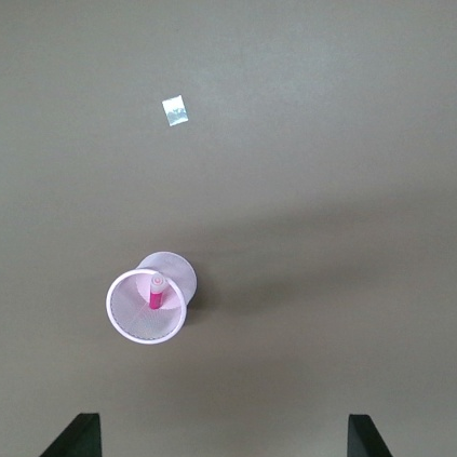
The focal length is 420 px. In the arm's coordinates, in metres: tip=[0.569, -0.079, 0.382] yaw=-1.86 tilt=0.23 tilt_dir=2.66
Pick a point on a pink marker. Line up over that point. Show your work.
Pink marker: pixel (159, 283)
Where the gripper would land: (257, 219)
Gap right in the picture ≈ -0.102 m
Gap up in the picture ≈ -0.046 m
Picture right, in the arm's axes = (cos(yaw), sin(yaw)) = (cos(-1.86), sin(-1.86)) = (-0.285, -0.958)
Picture up, in the arm's axes = (-sin(yaw), cos(yaw)) = (0.958, -0.285)
Move = gap right * picture right + gap up * picture up = -0.102 * (-0.285, -0.958) + (-0.046) * (0.958, -0.285) = (-0.015, 0.111) m
Target = tip + move = (0.569, -0.079) + (-0.015, 0.111) = (0.554, 0.032) m
Distance to move = sqrt((-0.015)^2 + 0.111^2) = 0.112 m
Lined up to begin with (within 0.02 m)? 0.112 >= 0.02, so no
